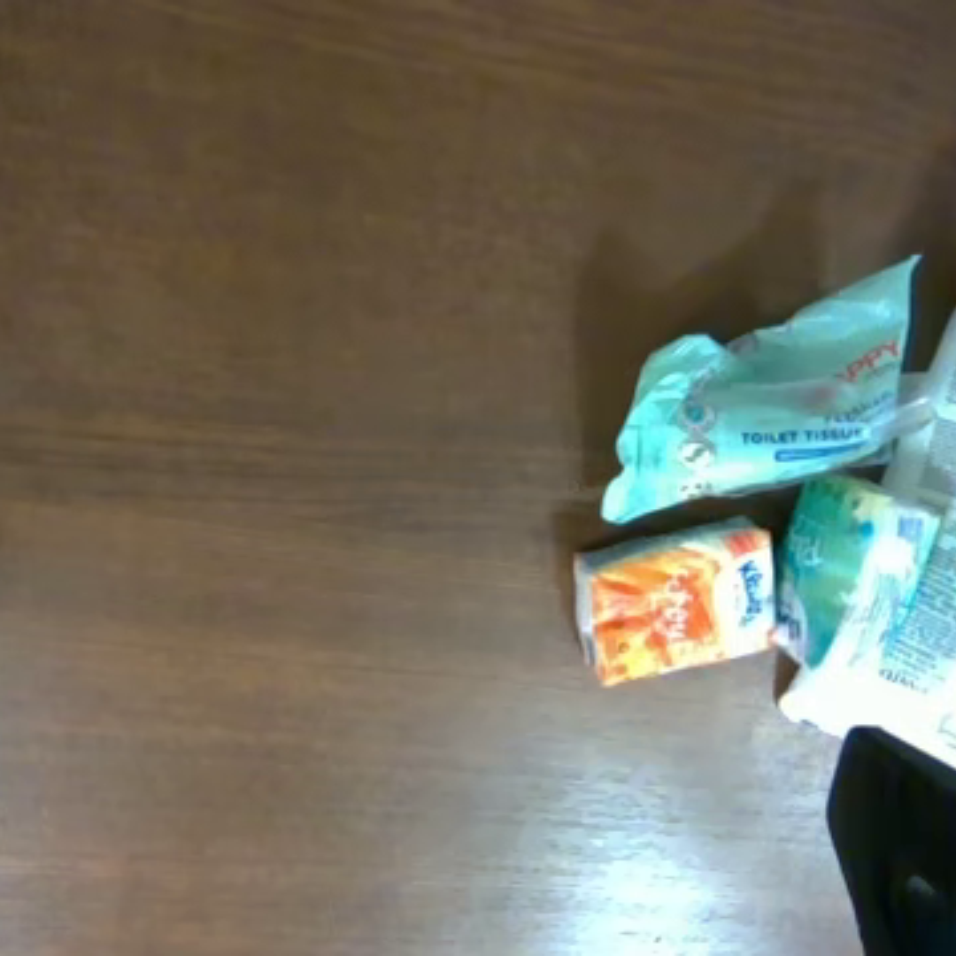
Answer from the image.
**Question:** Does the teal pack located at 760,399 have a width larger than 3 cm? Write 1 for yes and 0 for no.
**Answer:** 1

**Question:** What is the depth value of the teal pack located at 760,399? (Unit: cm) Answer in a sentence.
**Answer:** From the viewpoint of this photo, the teal pack located at 760,399 is 30.9 cm away.

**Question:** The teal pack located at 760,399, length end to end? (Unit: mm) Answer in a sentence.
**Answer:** The span of the teal pack located at 760,399 along its longest direction is 106 mm.

